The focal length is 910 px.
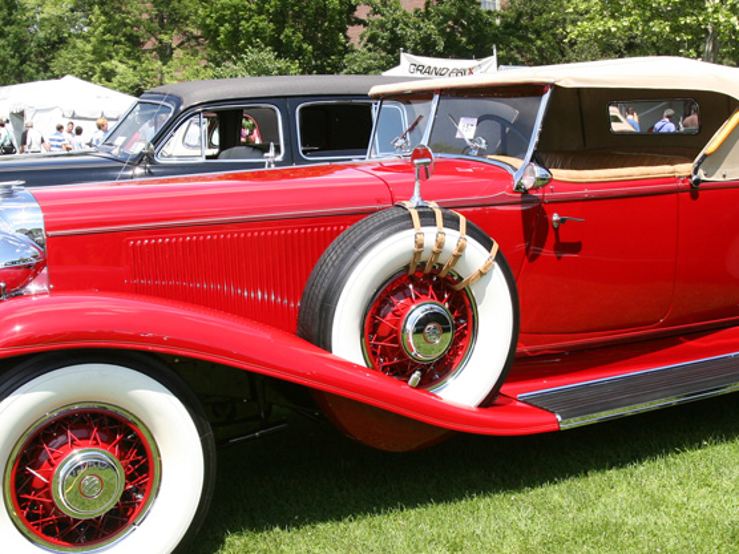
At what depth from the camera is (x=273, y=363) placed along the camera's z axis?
3233 mm

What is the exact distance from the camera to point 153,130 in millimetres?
6804

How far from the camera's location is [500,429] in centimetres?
359

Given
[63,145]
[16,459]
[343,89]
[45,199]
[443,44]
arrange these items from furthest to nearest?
1. [443,44]
2. [63,145]
3. [343,89]
4. [45,199]
5. [16,459]

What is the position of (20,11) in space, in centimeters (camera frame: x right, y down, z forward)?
(-2019, -1541, 5336)

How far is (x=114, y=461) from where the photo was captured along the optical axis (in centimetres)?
310

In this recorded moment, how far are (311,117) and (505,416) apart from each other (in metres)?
3.76

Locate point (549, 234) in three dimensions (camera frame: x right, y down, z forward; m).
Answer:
(0.83, -0.19, 4.12)

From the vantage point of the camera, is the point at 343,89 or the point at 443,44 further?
the point at 443,44

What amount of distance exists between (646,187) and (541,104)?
656 mm

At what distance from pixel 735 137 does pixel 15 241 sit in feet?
11.1

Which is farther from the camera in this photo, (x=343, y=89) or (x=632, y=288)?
(x=343, y=89)

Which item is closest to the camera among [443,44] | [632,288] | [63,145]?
[632,288]

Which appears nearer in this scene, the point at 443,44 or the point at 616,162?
the point at 616,162

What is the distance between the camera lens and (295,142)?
266 inches

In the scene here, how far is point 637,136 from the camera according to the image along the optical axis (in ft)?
15.7

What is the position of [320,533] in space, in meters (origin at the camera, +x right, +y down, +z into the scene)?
(-0.19, 1.03, 3.64)

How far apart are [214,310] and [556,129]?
1995 mm

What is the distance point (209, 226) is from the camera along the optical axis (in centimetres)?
363

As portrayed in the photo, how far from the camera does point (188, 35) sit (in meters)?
40.3

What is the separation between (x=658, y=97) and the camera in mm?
4682

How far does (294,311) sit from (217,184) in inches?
25.7

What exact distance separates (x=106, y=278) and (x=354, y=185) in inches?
44.3
